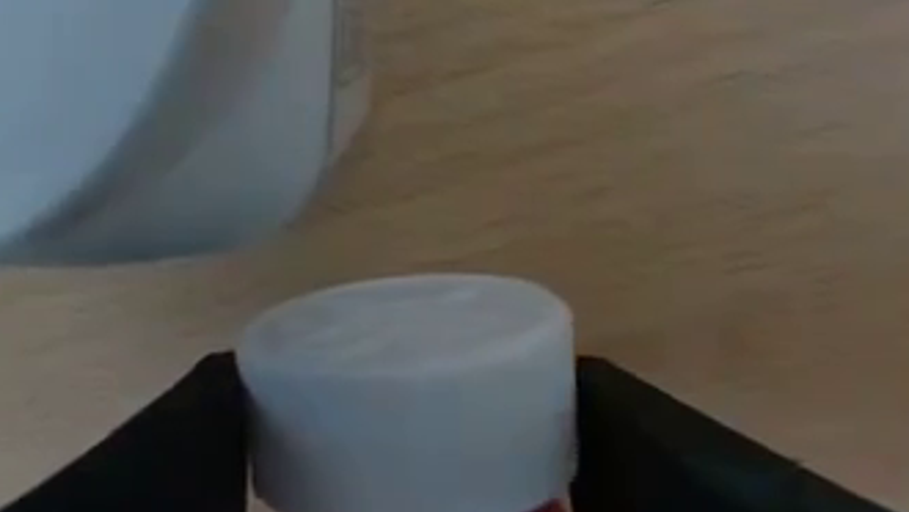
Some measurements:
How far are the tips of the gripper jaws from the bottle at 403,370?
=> 2.7 cm
